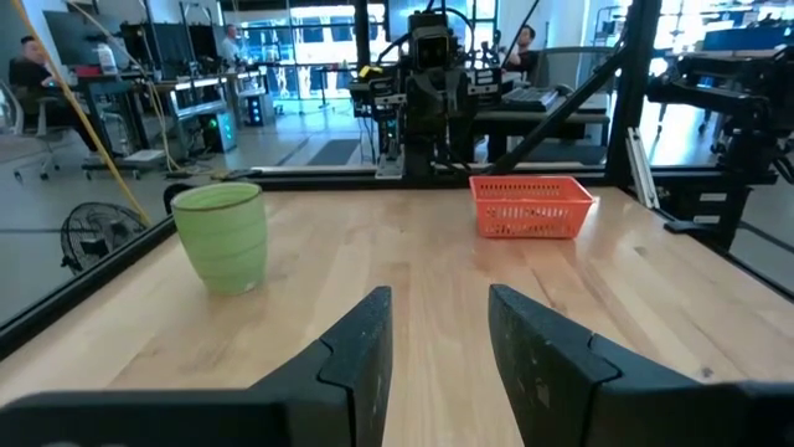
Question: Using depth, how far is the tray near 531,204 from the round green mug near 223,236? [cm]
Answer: It's about 36 centimeters.

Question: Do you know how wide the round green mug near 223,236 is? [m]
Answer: 0.08 meters wide.

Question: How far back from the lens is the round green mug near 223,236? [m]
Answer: About 0.39 meters.

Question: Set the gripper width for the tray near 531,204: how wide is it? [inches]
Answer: 6 inches

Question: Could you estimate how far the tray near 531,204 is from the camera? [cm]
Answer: I'd estimate 51 centimeters.

